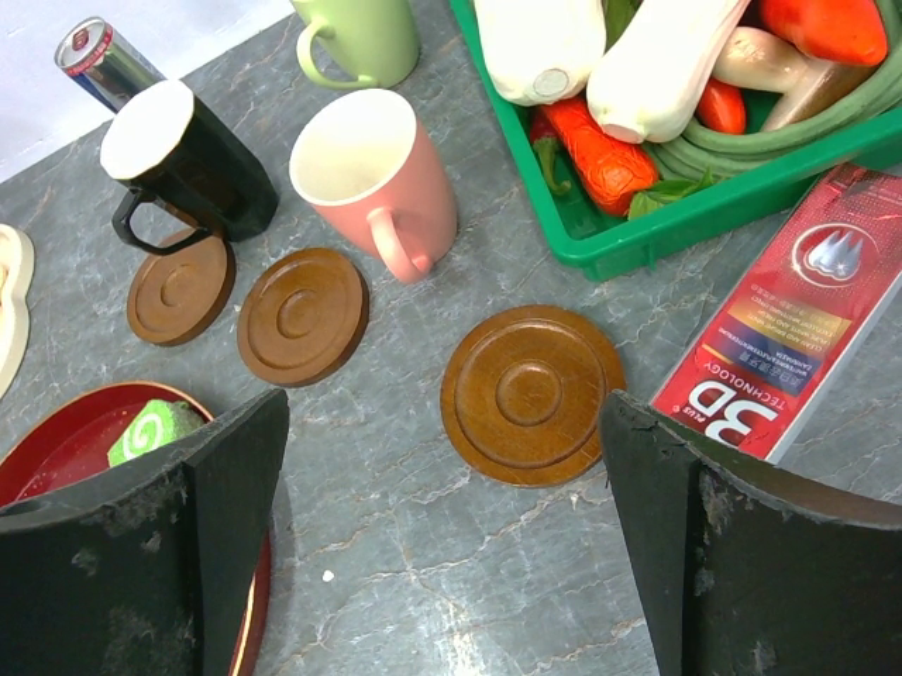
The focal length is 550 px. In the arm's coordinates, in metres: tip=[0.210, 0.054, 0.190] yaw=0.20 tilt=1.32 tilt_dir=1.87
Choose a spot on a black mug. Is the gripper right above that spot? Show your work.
Black mug: pixel (167, 148)
Spot straight below the gripper: (565, 492)
Error right in the picture: about -0.224 m
Error up in the picture: about 0.225 m
Picture right, in the arm's axes = (cos(yaw), sin(yaw)) = (cos(0.20), sin(0.20)) = (0.980, 0.199)
Picture up, in the arm's axes = (-sin(yaw), cos(yaw)) = (-0.199, 0.980)
Move = error right * picture right + error up * picture up = -0.224 * (0.980, 0.199) + 0.225 * (-0.199, 0.980) = (-0.264, 0.176) m
Target = tip + move = (0.210, 0.054) + (-0.264, 0.176) = (-0.054, 0.230) m
Length of the move = sqrt((-0.264)^2 + 0.176^2) = 0.317 m
Lined up (within 0.02 m)? 0.317 >= 0.02, so no
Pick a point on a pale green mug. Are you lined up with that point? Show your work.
Pale green mug: pixel (368, 35)
Spot straight below the gripper: (565, 492)
Error right in the picture: about -0.106 m
Error up in the picture: about 0.341 m
Picture right, in the arm's axes = (cos(yaw), sin(yaw)) = (cos(0.20), sin(0.20)) = (0.980, 0.199)
Picture up, in the arm's axes = (-sin(yaw), cos(yaw)) = (-0.199, 0.980)
Move = error right * picture right + error up * picture up = -0.106 * (0.980, 0.199) + 0.341 * (-0.199, 0.980) = (-0.172, 0.313) m
Target = tip + move = (0.210, 0.054) + (-0.172, 0.313) = (0.038, 0.367) m
Length of the move = sqrt((-0.172)^2 + 0.313^2) = 0.357 m
Lined up (within 0.02 m)? 0.357 >= 0.02, so no
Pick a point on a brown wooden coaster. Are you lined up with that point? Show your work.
Brown wooden coaster: pixel (530, 376)
Spot straight below the gripper: (565, 492)
Error right in the picture: about -0.013 m
Error up in the picture: about 0.068 m
Picture right, in the arm's axes = (cos(yaw), sin(yaw)) = (cos(0.20), sin(0.20)) = (0.980, 0.199)
Picture up, in the arm's axes = (-sin(yaw), cos(yaw)) = (-0.199, 0.980)
Move = error right * picture right + error up * picture up = -0.013 * (0.980, 0.199) + 0.068 * (-0.199, 0.980) = (-0.026, 0.064) m
Target = tip + move = (0.210, 0.054) + (-0.026, 0.064) = (0.184, 0.118) m
Length of the move = sqrt((-0.026)^2 + 0.064^2) = 0.069 m
Lined up (within 0.02 m)? 0.069 >= 0.02, so no
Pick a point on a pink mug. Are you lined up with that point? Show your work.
Pink mug: pixel (364, 165)
Spot straight below the gripper: (565, 492)
Error right in the picture: about -0.097 m
Error up in the picture: about 0.203 m
Picture right, in the arm's axes = (cos(yaw), sin(yaw)) = (cos(0.20), sin(0.20)) = (0.980, 0.199)
Picture up, in the arm's axes = (-sin(yaw), cos(yaw)) = (-0.199, 0.980)
Move = error right * picture right + error up * picture up = -0.097 * (0.980, 0.199) + 0.203 * (-0.199, 0.980) = (-0.135, 0.180) m
Target = tip + move = (0.210, 0.054) + (-0.135, 0.180) = (0.075, 0.234) m
Length of the move = sqrt((-0.135)^2 + 0.180^2) = 0.225 m
Lined up (within 0.02 m)? 0.225 >= 0.02, so no
